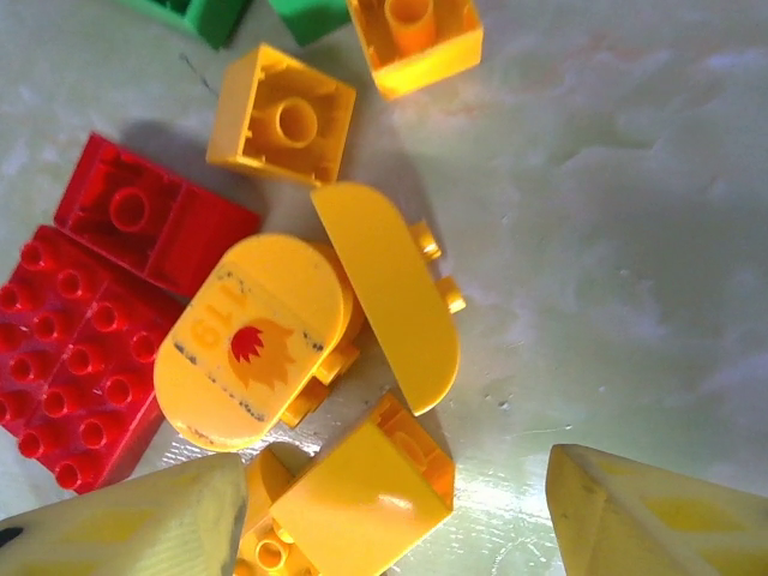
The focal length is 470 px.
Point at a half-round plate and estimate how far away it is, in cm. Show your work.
Location: (384, 294)
Edge pixels: (356, 183), (451, 386)
Size in pixels = sqrt((451 - 356)^2 + (386 - 183)^2) = 224 px
True size ≈ 5.6 cm
Distance from the camera = focal length * true size / size in pixels = 470 * 5.6 / 224 = 11.8 cm
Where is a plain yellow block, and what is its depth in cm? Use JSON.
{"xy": [360, 492], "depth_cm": 11.9}
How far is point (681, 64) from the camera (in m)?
0.14
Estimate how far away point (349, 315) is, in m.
0.13
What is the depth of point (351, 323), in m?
0.13
